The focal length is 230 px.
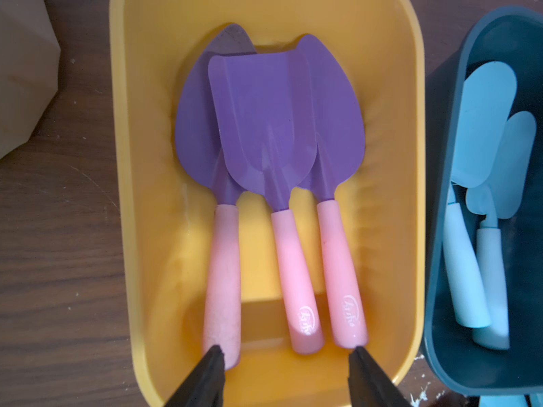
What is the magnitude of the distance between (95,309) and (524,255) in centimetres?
38.4

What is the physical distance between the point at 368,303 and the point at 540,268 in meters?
0.182

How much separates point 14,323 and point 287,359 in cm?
19.0

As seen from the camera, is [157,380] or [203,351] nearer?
[157,380]

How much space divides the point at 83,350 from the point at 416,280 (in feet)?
0.764

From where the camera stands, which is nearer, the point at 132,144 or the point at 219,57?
the point at 132,144

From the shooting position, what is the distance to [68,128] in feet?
0.551

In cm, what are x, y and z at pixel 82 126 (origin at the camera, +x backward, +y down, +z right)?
(-16.9, -5.0, -13.2)

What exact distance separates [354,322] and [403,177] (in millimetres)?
97

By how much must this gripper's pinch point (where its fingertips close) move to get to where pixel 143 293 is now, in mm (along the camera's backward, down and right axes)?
(-21, -12, -68)

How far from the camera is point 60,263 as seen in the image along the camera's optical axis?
166mm

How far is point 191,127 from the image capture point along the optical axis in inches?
6.41

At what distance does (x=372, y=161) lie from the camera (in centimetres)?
17.2

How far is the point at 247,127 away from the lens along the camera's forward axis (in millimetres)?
162

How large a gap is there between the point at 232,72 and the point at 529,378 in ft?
1.000

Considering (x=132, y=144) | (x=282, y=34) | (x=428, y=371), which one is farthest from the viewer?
(x=428, y=371)

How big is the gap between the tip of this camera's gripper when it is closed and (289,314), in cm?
7.7

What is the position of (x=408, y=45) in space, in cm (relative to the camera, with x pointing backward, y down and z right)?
(-13.3, -8.7, 8.1)

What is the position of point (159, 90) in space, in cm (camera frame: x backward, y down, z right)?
(-14.6, -6.4, -6.8)

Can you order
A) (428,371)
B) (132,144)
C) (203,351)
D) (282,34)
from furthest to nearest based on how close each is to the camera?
(428,371) > (282,34) > (203,351) > (132,144)

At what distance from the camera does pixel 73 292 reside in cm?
16.8

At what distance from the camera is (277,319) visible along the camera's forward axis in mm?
184

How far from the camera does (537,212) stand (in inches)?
8.26

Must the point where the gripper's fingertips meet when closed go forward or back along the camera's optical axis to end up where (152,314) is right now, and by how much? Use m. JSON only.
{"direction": "forward", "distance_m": 0.029}

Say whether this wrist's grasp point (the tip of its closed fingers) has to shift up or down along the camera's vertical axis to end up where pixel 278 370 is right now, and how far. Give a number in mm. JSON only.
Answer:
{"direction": "down", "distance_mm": 57}

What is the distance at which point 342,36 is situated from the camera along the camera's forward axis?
16.4cm

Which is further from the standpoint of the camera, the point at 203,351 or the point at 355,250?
the point at 355,250
